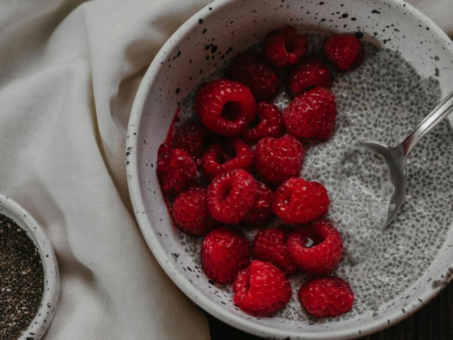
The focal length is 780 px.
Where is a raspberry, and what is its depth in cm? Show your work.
Location: (300, 201)
Opposite edges: (272, 203), (328, 198)
Apparent size = sqrt((328 - 272)^2 + (203 - 198)^2) = 56 px
True size ≈ 2.2 cm
Depth = focal length * true size / apparent size = 780 * 2.2 / 56 = 30.6 cm
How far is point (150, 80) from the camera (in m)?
0.301
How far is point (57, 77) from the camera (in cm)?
33.3
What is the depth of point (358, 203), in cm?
32.3
